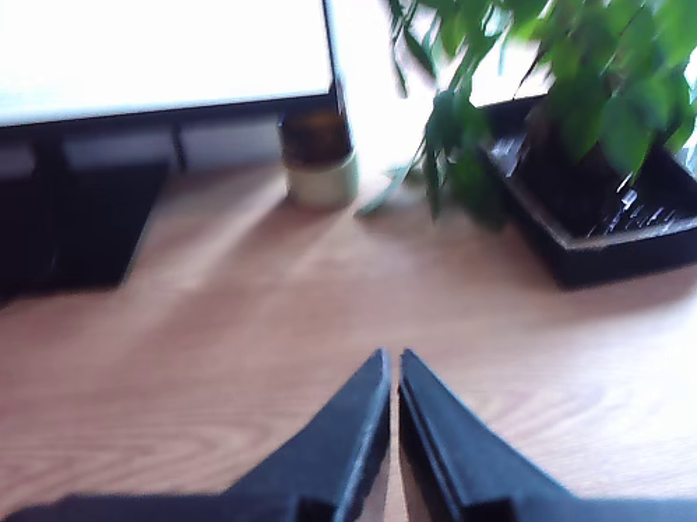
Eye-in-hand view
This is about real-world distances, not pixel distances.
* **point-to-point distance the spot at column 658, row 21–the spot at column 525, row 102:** 0.190 meters
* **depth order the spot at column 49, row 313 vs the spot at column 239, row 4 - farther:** The spot at column 49, row 313
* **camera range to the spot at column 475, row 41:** 0.424 meters
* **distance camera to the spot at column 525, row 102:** 0.553 meters
